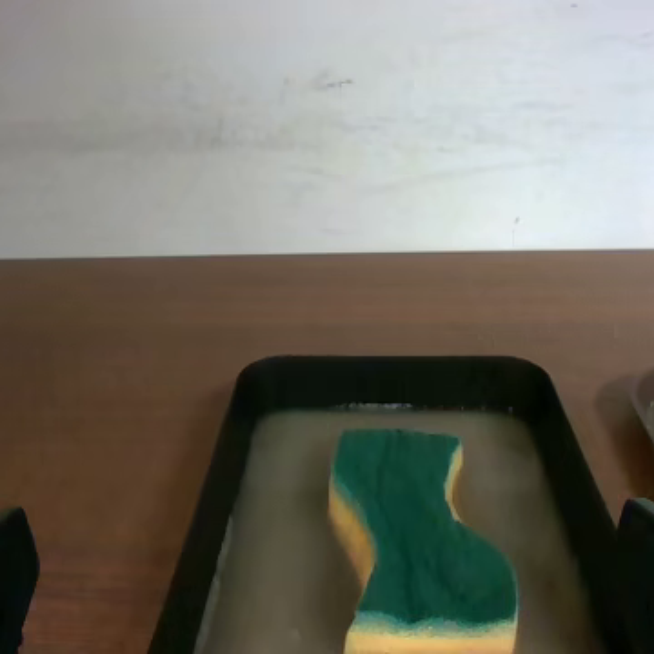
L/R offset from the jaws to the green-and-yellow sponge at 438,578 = 1.8 inches to the right
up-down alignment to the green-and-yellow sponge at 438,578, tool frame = 5.0 inches down
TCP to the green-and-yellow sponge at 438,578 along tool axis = 4.0 inches
